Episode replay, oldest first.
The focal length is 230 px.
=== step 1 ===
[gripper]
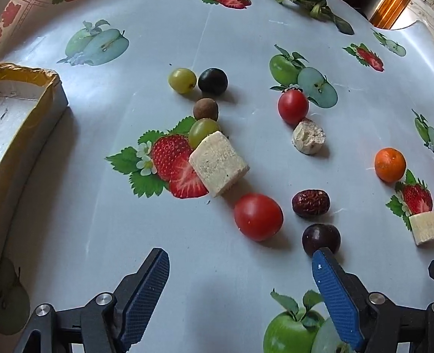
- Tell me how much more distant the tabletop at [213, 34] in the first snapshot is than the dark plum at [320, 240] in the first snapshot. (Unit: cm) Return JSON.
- {"answer_cm": 10.3}
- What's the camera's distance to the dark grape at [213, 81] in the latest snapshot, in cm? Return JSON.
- {"answer_cm": 20.3}
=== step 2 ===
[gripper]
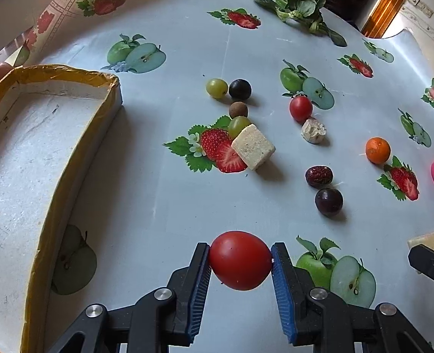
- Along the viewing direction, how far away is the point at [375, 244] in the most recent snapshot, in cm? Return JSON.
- {"answer_cm": 19.9}
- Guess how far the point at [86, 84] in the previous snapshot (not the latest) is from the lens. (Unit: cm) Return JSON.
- {"answer_cm": 20.1}
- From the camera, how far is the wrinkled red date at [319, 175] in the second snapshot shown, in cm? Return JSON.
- {"answer_cm": 22.0}
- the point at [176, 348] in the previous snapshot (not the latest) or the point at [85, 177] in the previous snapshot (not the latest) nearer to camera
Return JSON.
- {"answer": "point at [176, 348] in the previous snapshot (not the latest)"}
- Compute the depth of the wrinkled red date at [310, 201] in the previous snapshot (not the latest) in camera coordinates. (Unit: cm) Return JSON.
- {"answer_cm": 16.0}
